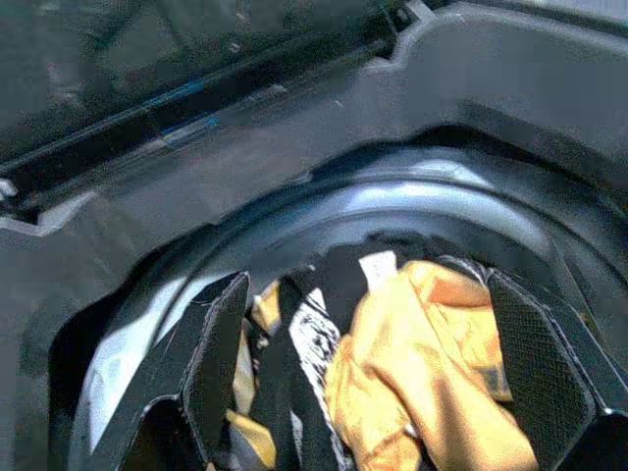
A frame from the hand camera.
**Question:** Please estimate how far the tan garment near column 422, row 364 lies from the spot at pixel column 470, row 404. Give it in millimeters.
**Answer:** 32mm

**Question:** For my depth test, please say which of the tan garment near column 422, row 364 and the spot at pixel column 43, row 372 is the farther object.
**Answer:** the spot at pixel column 43, row 372

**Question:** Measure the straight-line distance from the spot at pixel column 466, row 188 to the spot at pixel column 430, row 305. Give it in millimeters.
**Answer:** 180mm

